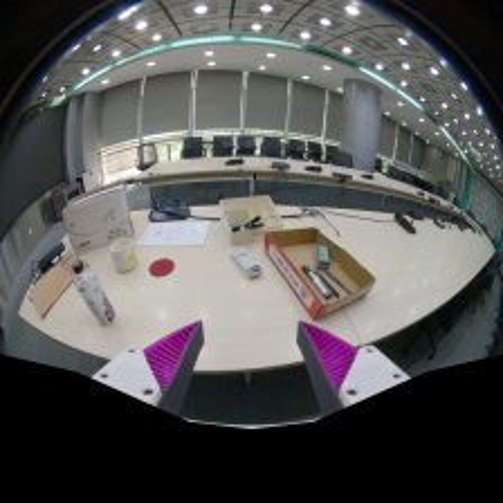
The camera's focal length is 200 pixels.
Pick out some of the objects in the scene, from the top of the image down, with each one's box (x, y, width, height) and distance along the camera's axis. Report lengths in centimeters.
black office chair: [236, 135, 20, 20]; 469.6 cm
black office chair: [213, 137, 21, 20]; 447.1 cm
black office chair: [182, 137, 25, 22]; 418.0 cm
black office chair: [260, 137, 23, 20]; 477.0 cm
black office chair: [287, 139, 18, 20]; 508.1 cm
black office chair: [308, 141, 15, 21]; 540.1 cm
black office chair: [332, 150, 21, 18]; 320.4 cm
black office chair: [386, 166, 16, 16]; 315.6 cm
white box: [63, 186, 72, 70]; 60.5 cm
white box: [220, 195, 63, 50]; 77.8 cm
white paper sheet: [137, 220, 72, 27]; 79.3 cm
orange cardboard box: [265, 229, 110, 90]; 73.4 cm
white paper cup: [110, 238, 27, 34]; 53.9 cm
green small box: [317, 245, 13, 24]; 66.6 cm
white remote control: [231, 247, 32, 31]; 65.0 cm
red round coaster: [148, 258, 27, 18]; 60.1 cm
white bottle: [72, 260, 43, 66]; 38.0 cm

